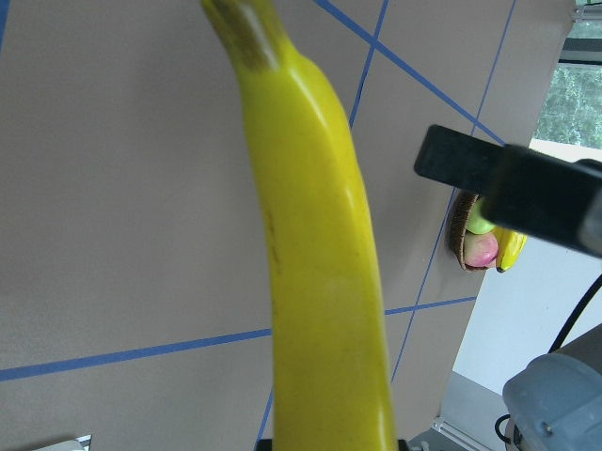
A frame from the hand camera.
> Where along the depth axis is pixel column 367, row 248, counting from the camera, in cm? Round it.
14 centimeters
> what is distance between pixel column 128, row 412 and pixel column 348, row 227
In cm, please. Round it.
42 centimeters
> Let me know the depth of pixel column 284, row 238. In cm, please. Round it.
14 centimeters
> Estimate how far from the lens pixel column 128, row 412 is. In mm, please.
450 millimeters
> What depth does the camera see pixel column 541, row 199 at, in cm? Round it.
12 centimeters
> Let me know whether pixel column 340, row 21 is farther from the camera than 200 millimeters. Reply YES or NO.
YES
